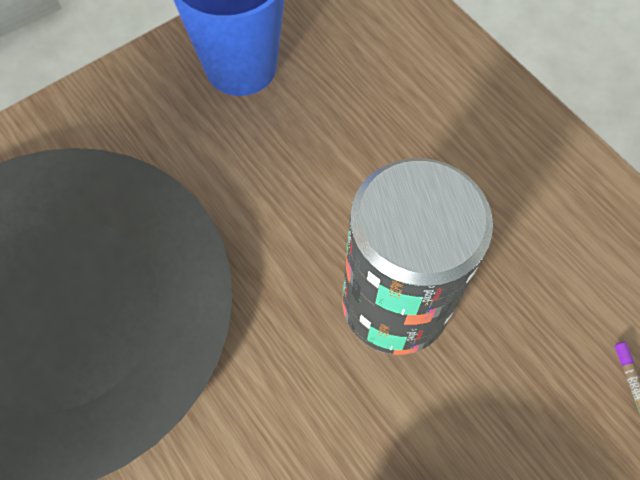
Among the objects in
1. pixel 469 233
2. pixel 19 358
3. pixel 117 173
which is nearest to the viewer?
pixel 469 233

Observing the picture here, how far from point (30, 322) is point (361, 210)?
0.745 feet

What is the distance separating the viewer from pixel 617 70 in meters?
1.412

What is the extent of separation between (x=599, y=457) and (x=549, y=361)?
0.059 m

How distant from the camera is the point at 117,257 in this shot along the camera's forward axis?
0.440 metres

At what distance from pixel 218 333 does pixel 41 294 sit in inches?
4.58

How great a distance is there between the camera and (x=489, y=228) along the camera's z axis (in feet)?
1.051

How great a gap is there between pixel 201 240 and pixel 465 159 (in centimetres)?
18.6

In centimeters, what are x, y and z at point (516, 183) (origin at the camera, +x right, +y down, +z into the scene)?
(13.2, -3.8, 46.8)

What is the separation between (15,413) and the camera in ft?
1.305

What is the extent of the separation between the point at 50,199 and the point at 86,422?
0.485 feet

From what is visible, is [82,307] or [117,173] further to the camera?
[117,173]

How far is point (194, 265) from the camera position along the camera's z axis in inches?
16.86

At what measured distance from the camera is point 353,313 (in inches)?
15.49

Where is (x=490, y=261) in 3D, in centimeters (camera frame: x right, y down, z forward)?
(10.8, 1.4, 44.4)

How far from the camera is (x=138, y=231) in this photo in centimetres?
44.5

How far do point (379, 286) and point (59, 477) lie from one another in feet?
0.663

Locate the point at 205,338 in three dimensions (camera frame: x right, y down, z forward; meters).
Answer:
(-0.067, 0.057, 0.406)

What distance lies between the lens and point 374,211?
0.321m

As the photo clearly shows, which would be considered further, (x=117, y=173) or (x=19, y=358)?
(x=117, y=173)

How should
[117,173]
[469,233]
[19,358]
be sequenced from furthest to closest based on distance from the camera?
[117,173], [19,358], [469,233]

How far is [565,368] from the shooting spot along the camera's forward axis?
0.415 m

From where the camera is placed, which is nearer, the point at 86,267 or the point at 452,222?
the point at 452,222
